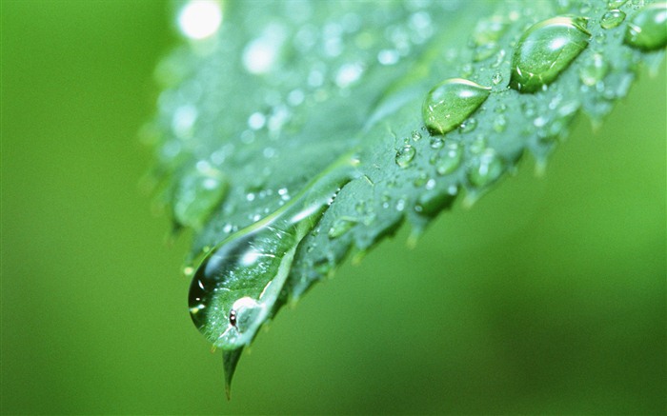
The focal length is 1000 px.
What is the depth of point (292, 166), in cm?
5.2
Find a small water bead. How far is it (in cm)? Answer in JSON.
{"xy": [547, 51], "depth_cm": 4.6}
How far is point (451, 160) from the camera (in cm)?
4.6
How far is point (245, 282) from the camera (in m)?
0.05
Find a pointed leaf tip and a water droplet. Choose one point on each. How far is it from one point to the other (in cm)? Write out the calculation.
Pointed leaf tip: at (230, 366), depth ≈ 4.6 cm
Water droplet: at (257, 264), depth ≈ 4.7 cm
Gap in the image plane ≈ 0.5 cm
Depth gap = 4.7 − 4.6 = 0.1 cm
Distance = √(gap in the image plane² + depth gap²) = √(0.5² + 0.1²) = 0.5 cm
